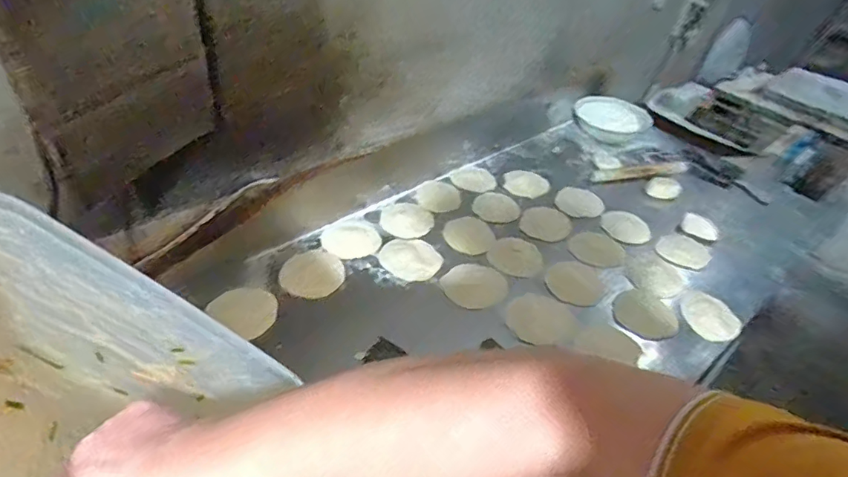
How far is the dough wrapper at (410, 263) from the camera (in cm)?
102.8
